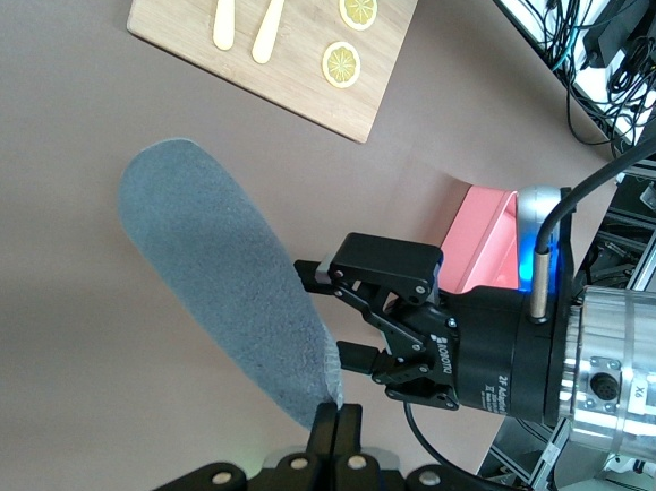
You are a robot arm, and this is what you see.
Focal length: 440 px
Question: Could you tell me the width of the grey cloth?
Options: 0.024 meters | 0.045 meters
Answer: 0.045 meters

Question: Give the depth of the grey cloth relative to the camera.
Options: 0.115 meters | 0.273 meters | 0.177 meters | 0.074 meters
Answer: 0.177 meters

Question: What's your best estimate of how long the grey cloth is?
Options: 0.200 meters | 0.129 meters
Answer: 0.129 meters

